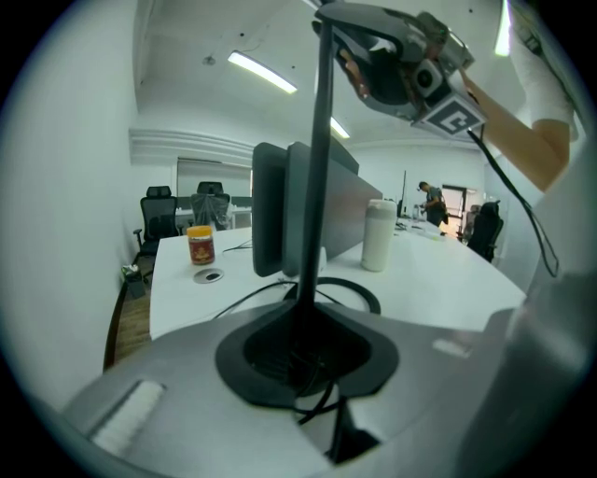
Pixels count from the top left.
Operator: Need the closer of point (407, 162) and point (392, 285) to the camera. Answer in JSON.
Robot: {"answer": "point (392, 285)"}
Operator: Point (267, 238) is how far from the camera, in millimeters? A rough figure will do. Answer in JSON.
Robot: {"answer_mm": 261}
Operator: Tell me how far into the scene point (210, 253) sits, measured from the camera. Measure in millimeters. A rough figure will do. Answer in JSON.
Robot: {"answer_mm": 354}
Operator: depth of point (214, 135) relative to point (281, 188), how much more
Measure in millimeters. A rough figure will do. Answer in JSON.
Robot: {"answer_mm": 1812}
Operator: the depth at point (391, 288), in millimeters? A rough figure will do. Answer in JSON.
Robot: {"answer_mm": 271}
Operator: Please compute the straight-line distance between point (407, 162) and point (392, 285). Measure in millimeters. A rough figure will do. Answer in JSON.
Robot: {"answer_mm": 5251}
